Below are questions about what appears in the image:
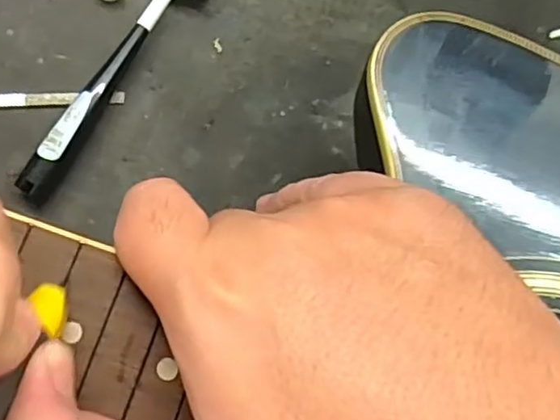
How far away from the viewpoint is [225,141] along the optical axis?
1.040 ft

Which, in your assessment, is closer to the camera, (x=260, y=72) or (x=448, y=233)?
(x=448, y=233)

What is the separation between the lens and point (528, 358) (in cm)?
15.2

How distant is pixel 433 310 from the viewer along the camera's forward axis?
0.16 metres

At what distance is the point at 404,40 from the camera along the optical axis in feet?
0.73

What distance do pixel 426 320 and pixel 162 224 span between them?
0.07 m

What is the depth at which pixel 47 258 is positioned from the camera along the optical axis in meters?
0.19

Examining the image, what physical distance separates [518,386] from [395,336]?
0.03 m

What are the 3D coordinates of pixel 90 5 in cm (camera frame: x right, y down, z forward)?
(-10.0, -10.9, 32.4)

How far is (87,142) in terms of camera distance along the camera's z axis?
30.9cm

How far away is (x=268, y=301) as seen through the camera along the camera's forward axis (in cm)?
15.9

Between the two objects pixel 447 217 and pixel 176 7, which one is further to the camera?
pixel 176 7

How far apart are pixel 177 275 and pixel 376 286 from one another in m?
0.05

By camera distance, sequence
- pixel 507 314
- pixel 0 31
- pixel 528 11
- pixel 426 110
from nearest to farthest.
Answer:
pixel 507 314, pixel 426 110, pixel 0 31, pixel 528 11

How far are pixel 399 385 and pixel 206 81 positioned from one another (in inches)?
8.40

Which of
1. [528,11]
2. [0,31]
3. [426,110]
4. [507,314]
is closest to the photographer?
[507,314]

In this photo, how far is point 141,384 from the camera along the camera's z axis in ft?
0.62

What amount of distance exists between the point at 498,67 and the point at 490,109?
17 millimetres

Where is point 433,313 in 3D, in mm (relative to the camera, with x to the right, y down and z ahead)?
(35, 24, 157)

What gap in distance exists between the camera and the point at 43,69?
0.31 m

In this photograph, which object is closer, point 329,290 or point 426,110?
point 329,290

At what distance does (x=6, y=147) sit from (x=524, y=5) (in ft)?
0.91

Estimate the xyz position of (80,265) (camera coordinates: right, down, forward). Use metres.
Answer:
(-0.062, 0.017, 0.192)
